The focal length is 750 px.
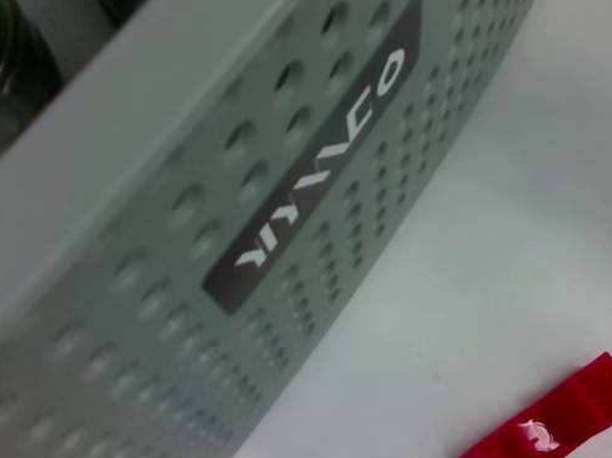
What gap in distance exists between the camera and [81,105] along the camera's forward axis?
0.063 metres

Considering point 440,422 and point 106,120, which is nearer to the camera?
point 106,120

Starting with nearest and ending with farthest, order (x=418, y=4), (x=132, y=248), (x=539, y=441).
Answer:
1. (x=132, y=248)
2. (x=418, y=4)
3. (x=539, y=441)

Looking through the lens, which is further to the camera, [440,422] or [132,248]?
[440,422]

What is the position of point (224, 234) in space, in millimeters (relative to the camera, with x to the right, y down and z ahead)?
(-11, 1, 103)

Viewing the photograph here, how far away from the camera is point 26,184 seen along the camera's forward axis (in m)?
0.061

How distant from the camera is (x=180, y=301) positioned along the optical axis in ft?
0.340

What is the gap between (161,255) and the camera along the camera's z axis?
0.300 feet

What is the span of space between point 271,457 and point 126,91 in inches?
6.18

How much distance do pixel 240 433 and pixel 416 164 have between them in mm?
79

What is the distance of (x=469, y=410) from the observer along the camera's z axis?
203mm

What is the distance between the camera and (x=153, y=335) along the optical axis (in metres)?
0.102

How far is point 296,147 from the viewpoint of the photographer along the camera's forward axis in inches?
4.24

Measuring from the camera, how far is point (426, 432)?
0.662ft

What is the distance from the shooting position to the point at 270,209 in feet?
0.369

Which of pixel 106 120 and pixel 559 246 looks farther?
pixel 559 246

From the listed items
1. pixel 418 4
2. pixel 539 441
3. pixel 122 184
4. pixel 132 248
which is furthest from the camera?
pixel 539 441

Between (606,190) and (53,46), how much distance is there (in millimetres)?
184

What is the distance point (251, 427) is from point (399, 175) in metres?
0.076

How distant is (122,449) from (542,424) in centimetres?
11.9

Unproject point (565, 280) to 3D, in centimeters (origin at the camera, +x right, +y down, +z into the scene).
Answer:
(7.5, 1.5, 21.5)

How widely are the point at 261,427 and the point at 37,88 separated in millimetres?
114

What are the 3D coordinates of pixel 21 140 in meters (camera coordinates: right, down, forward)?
(-0.023, -0.007, 0.063)
